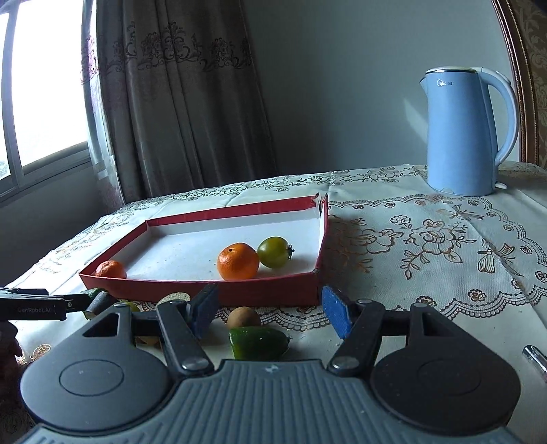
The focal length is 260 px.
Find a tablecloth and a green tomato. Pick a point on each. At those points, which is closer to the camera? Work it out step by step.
Tablecloth: at (427, 259), depth ≈ 23.2 cm
Green tomato: at (274, 252), depth ≈ 26.3 cm
Depths: 23.2 < 26.3
Closer: tablecloth
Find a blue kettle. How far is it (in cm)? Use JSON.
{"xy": [468, 133], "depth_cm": 31.4}
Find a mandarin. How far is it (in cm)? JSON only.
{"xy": [238, 261], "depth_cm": 24.8}
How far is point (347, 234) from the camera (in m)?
0.316
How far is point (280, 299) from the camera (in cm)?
21.1
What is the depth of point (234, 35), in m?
1.098
